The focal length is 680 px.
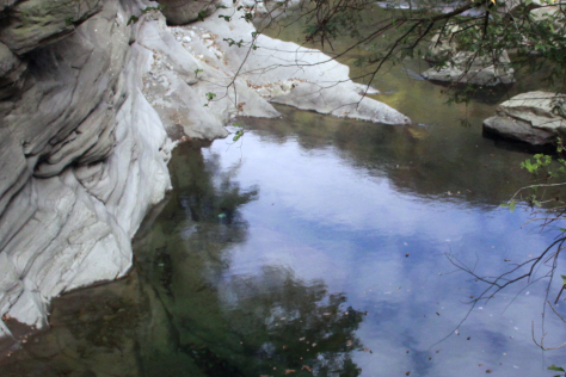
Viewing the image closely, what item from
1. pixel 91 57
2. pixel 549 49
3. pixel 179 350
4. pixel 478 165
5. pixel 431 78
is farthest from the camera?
pixel 431 78

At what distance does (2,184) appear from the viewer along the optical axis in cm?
718

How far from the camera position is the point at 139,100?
11.3 meters

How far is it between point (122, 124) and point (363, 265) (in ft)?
13.3

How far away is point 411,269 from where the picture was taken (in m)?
8.36

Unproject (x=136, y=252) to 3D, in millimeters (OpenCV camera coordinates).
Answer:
(-1809, 811, 8945)

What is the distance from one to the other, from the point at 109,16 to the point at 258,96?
4968mm

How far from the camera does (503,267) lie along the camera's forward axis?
26.6 feet

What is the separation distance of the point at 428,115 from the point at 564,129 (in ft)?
11.5

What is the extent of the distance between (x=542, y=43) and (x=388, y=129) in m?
8.33

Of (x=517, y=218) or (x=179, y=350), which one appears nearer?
(x=179, y=350)

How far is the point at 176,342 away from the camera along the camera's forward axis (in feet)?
23.5

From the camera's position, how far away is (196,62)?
13745mm

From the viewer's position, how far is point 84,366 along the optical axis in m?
6.71

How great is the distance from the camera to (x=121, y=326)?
291 inches

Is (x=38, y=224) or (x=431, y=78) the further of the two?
(x=431, y=78)

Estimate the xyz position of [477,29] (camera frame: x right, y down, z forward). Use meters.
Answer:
(1.52, -1.25, 5.19)

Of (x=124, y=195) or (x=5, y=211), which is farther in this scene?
(x=124, y=195)

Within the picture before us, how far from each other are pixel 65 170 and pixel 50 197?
51 cm

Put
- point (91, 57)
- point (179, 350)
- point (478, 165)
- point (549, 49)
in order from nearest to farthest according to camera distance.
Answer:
point (549, 49) < point (179, 350) < point (91, 57) < point (478, 165)

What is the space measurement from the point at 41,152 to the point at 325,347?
3.72 meters

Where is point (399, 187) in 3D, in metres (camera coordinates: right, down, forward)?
(1.85, -0.01, 10.61)

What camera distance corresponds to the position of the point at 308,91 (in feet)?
45.1
